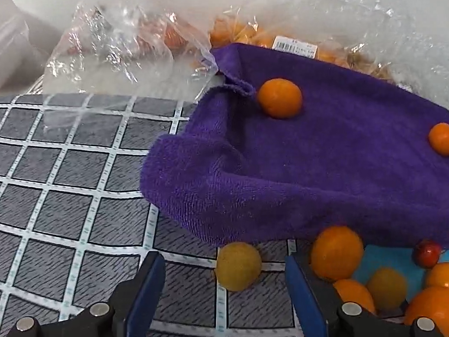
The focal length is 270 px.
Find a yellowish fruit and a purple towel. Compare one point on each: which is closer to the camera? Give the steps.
Yellowish fruit: at (237, 271), depth ≈ 12.7 cm
Purple towel: at (355, 161), depth ≈ 21.0 cm
Depths: 12.7 < 21.0
Closer to the camera: yellowish fruit
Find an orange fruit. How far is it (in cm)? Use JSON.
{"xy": [338, 247], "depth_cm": 13.2}
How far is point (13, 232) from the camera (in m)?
0.131
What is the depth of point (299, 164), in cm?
19.6
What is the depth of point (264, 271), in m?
0.145
